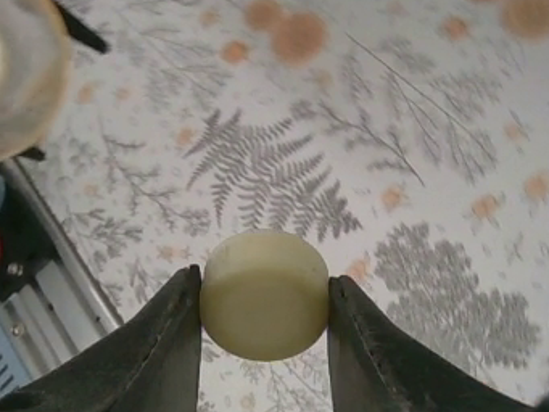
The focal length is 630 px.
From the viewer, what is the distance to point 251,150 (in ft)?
1.628

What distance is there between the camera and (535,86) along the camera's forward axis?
43.1cm

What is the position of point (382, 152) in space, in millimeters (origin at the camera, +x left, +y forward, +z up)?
(-78, 458, 39)

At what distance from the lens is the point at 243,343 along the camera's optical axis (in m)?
0.142

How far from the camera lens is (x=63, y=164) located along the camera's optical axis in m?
0.560

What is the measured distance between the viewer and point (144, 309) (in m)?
0.116

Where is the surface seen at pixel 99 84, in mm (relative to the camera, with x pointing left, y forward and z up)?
(157, 567, 109)

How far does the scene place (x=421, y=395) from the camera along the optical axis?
0.078 metres

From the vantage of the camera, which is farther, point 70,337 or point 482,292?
point 70,337

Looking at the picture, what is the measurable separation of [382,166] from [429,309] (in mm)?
106

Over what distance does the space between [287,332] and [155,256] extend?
0.377 meters

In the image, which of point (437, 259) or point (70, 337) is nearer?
point (437, 259)

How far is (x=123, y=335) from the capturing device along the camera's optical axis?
103 mm

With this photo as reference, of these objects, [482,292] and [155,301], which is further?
[482,292]

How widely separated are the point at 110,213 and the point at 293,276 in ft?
1.379

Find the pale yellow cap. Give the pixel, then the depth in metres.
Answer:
[264, 292], 0.135 metres

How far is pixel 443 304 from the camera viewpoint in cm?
41.8

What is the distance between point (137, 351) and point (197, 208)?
0.409 meters
